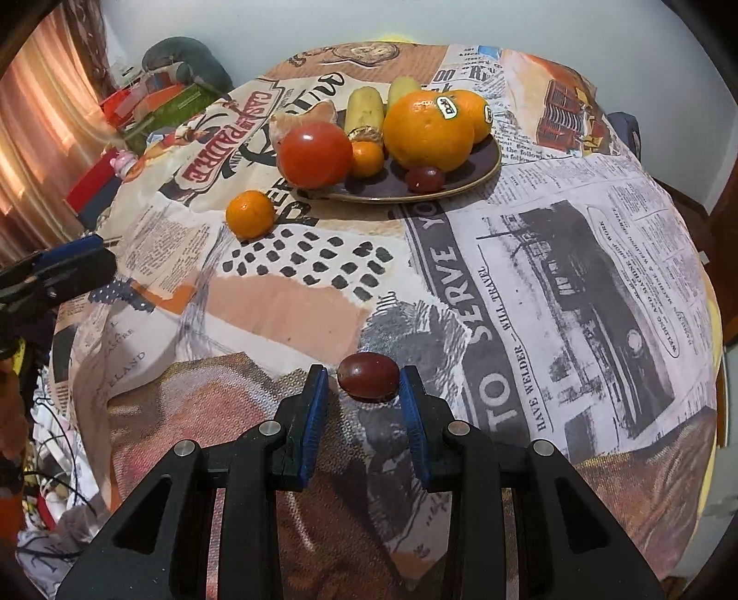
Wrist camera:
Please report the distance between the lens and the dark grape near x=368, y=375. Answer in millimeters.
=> 115
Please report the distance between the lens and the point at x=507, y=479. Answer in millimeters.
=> 61
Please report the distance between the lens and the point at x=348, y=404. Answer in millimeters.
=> 122
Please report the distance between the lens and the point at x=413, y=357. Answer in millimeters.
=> 132
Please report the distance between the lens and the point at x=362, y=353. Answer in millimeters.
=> 122
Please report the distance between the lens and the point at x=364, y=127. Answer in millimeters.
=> 197
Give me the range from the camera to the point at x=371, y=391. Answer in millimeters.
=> 116
